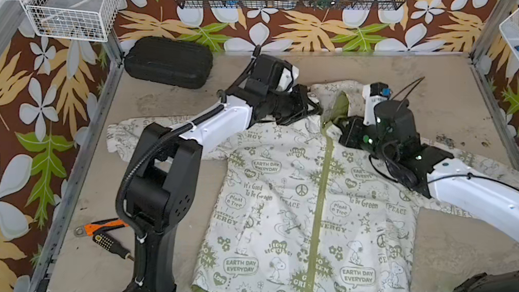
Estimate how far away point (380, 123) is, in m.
0.678
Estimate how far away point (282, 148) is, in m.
0.995
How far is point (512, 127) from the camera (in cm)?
109.6
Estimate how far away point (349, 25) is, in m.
1.196
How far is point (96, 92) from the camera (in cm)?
115.3
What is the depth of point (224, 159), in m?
0.966
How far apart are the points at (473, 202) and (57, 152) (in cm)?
92.6
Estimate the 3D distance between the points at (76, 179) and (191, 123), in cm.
62.4
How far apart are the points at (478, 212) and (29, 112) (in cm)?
90.2
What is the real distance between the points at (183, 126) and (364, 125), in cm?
38.2
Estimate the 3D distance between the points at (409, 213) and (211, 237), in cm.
46.3
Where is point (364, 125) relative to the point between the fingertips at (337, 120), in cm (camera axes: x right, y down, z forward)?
3.9, 0.2, -9.5
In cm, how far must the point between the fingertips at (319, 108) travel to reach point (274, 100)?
16.1
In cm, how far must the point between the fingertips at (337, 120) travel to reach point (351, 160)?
16.5
